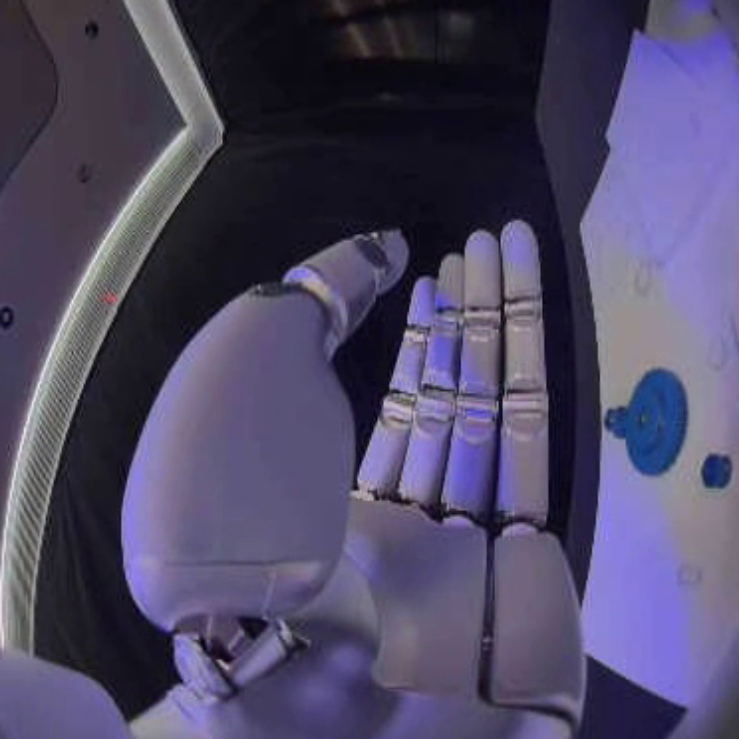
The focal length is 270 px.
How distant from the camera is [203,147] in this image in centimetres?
117.6

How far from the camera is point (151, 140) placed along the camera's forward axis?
0.942 meters

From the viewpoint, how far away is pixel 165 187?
107.2 cm

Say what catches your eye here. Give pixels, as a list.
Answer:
- small blue knob (716, 471)

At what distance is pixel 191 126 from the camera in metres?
1.081

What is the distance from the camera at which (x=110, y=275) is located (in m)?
0.942

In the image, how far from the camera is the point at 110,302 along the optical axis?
96.5cm

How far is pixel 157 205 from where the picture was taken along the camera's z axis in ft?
3.485
